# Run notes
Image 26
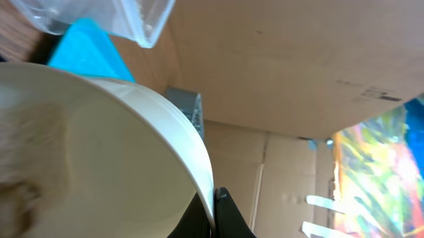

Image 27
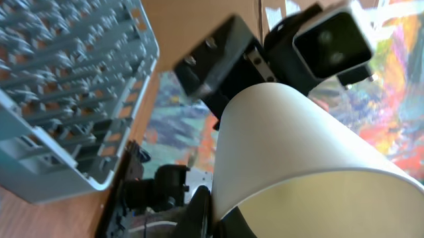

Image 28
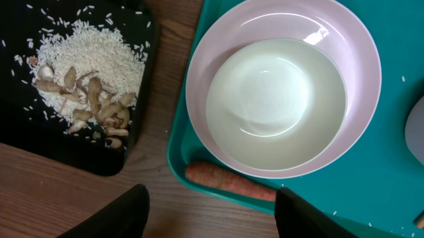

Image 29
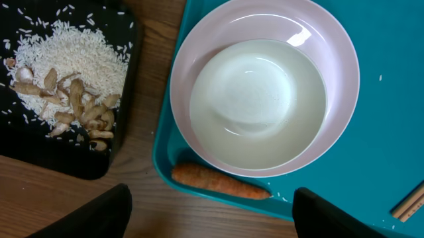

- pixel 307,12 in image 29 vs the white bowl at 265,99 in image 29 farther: the white bowl at 265,99 in image 29
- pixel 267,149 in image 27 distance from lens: 3.1in
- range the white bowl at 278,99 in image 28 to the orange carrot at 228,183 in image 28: 4.3in
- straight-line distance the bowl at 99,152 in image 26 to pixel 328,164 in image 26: 46.9in
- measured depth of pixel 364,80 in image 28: 8.0in
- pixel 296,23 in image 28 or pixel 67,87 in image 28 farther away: pixel 67,87 in image 28
